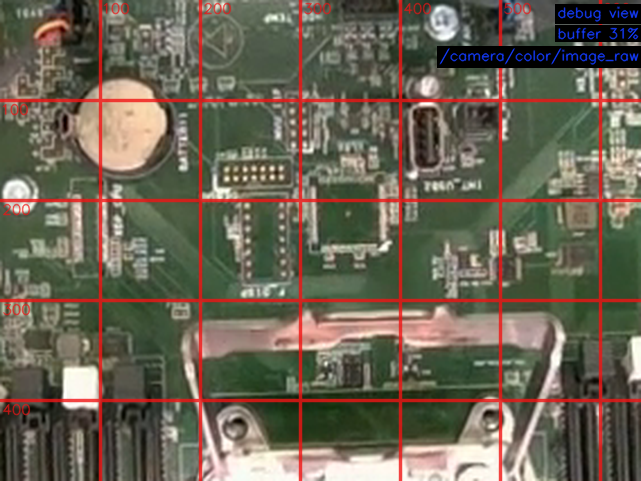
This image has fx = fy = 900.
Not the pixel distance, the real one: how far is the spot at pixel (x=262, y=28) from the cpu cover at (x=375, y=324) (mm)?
Around 70 millimeters.
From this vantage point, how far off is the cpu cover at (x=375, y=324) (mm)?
Around 197 millimeters.
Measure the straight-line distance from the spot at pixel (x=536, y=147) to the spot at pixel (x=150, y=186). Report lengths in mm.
Around 86 millimeters.
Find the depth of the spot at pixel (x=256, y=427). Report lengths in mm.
Around 197 millimeters.
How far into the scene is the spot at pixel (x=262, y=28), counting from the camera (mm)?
Around 198 millimeters.
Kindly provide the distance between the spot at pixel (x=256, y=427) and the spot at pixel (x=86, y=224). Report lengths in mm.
Around 58 millimeters.
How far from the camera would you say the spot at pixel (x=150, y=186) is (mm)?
Around 198 millimeters.
